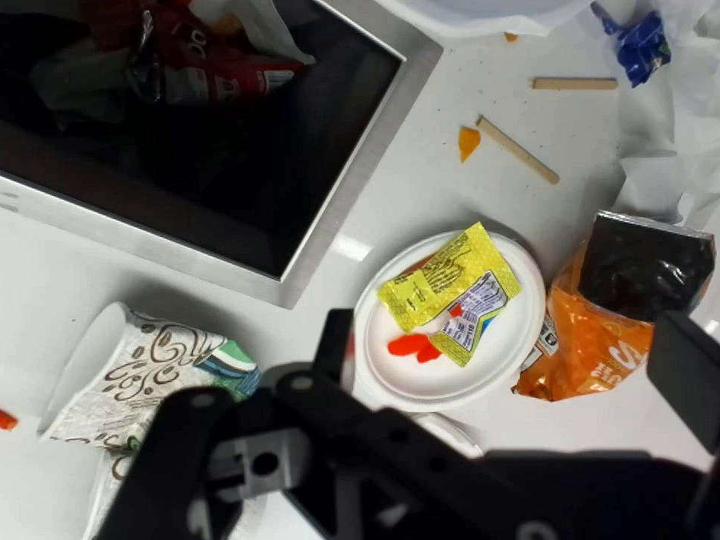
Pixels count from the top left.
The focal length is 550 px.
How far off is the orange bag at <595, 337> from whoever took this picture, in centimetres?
37.2
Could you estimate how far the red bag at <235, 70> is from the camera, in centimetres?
55.3
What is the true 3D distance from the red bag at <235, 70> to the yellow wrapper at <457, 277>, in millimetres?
332
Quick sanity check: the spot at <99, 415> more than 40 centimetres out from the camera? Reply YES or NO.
NO
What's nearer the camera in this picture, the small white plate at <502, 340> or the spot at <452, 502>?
spot at <452, 502>
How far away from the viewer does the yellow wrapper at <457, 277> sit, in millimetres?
367
